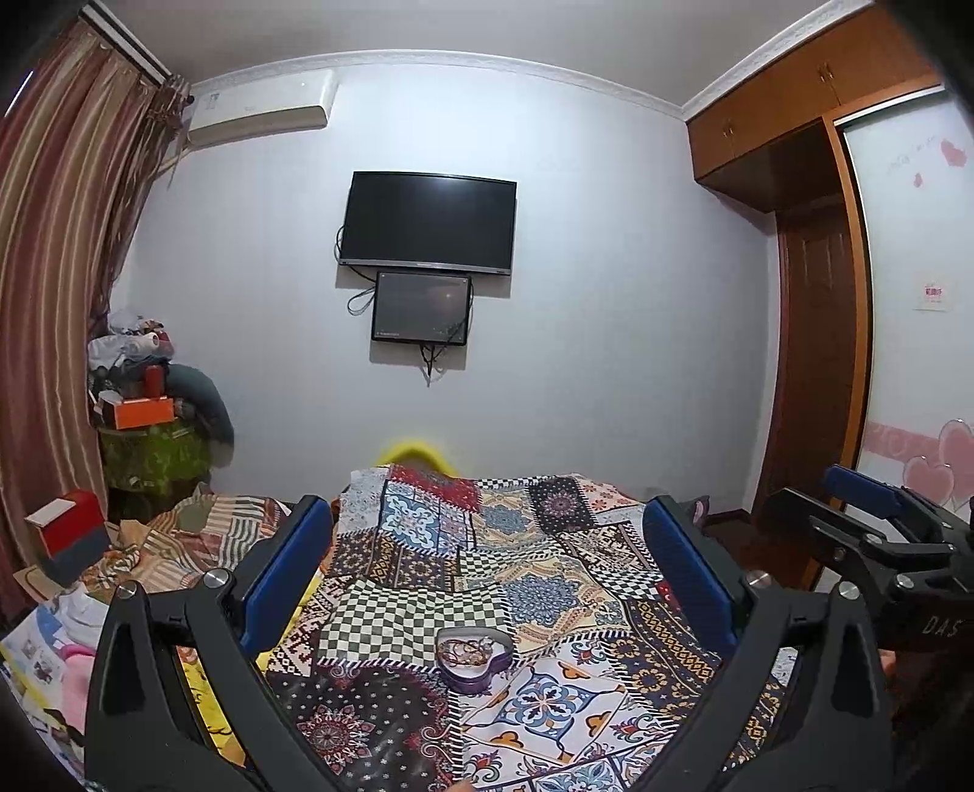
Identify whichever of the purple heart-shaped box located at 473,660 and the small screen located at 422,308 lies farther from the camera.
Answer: The small screen is the farther one.
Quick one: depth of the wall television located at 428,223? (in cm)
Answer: Its depth is about 144.7 cm.
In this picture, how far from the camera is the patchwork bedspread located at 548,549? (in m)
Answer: I'd say 0.677 m.
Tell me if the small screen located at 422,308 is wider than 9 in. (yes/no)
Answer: Yes.
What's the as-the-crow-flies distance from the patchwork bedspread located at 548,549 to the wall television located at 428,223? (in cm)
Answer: Roughly 132.8 cm.
